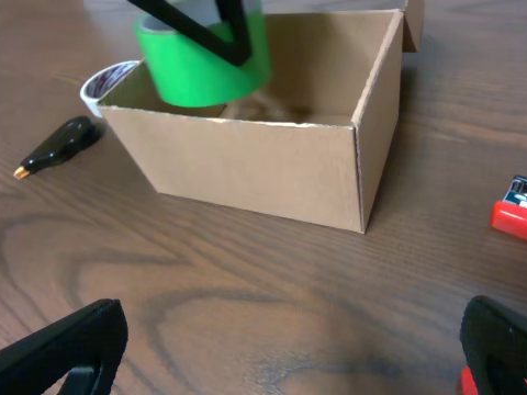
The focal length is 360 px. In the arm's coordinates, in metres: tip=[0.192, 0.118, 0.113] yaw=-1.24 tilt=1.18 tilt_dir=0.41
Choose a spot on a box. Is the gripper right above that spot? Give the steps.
Box: at (278, 154)
Where the gripper would land: below the picture
Offset right in the picture ≈ -0.018 m
Offset up in the picture ≈ 0.124 m
Picture right, in the arm's axes = (cos(yaw), sin(yaw)) = (cos(-1.24), sin(-1.24)) = (0.325, -0.946)
Picture up, in the arm's axes = (-sin(yaw), cos(yaw)) = (0.946, 0.325)
Move = offset right × picture right + offset up × picture up = -0.018 × (0.325, -0.946) + 0.124 × (0.946, 0.325) = (0.111, 0.057) m
Target = tip + move = (0.192, 0.118) + (0.111, 0.057) = (0.303, 0.175) m
Length of the move = √(0.111² + 0.057²) = 0.125 m
Lined up (within 0.02 m)? 0.125 ≥ 0.02, so no
